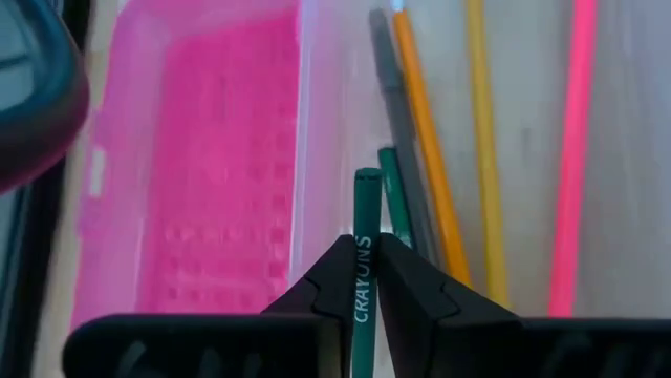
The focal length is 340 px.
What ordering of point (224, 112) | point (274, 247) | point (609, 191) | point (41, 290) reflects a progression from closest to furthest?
1. point (609, 191)
2. point (274, 247)
3. point (224, 112)
4. point (41, 290)

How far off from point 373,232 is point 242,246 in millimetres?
106

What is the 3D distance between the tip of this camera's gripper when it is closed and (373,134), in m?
0.064

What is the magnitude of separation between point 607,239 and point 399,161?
8.1 centimetres

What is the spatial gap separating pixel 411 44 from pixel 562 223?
0.096 m

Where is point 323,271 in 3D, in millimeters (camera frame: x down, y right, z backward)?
(18, -3, -78)

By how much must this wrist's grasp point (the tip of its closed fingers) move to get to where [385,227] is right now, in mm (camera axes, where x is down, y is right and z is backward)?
(-4, 10, -38)

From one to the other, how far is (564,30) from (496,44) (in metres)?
0.026

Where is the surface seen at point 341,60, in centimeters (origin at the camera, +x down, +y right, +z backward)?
(-6.2, 0.2, -16.0)

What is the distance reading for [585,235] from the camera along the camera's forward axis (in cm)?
12.5

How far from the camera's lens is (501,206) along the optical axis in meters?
0.136

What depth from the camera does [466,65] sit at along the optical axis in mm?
150

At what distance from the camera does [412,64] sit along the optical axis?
14.9 centimetres

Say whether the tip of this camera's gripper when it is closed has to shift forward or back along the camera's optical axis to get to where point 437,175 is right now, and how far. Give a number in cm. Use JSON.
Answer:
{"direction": "forward", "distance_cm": 2.9}

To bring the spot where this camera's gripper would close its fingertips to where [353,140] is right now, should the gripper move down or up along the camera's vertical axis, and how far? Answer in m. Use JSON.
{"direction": "up", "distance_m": 0.043}

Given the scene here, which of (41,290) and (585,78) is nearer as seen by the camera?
(585,78)

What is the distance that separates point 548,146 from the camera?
0.134 metres

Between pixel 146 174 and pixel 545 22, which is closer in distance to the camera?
pixel 545 22

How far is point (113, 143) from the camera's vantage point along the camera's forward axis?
0.654 ft

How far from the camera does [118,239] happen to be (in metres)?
0.196

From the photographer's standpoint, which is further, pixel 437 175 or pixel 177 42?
pixel 177 42

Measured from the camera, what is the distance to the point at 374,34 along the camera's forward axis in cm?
15.8

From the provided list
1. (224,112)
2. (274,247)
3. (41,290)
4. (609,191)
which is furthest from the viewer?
(41,290)

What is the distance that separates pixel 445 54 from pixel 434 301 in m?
0.126

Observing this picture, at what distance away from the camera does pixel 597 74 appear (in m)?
0.132

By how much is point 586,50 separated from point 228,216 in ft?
0.596

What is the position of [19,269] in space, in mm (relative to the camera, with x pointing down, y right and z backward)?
(52, -217, -229)
